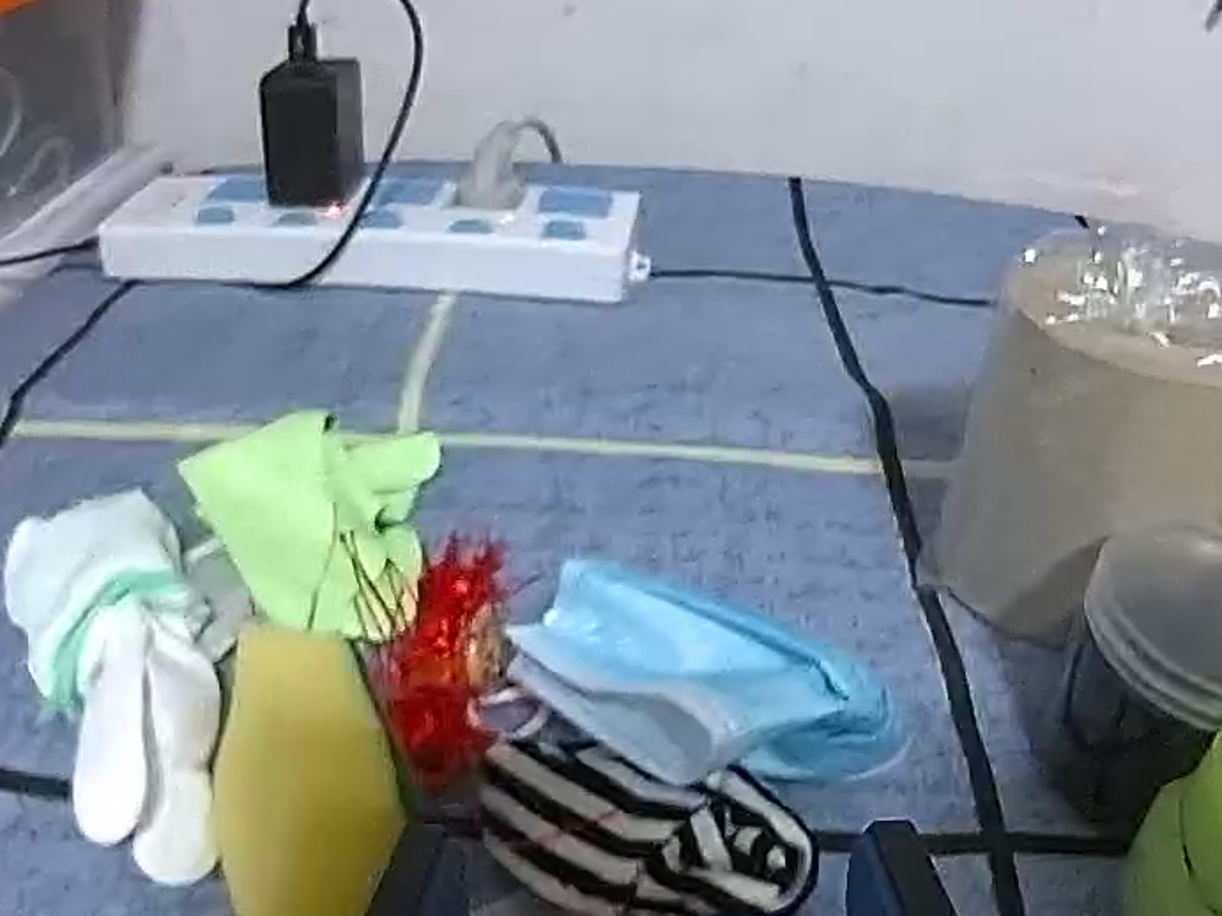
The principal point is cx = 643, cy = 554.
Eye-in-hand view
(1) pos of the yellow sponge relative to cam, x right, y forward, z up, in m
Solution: -0.065, 0.196, -0.043
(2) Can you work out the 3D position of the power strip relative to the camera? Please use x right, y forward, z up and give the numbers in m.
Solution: -0.120, 0.460, 0.152
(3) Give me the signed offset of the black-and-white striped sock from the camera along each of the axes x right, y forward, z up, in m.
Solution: -0.001, 0.225, -0.059
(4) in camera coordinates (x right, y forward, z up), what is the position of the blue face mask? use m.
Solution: 0.013, 0.239, -0.022
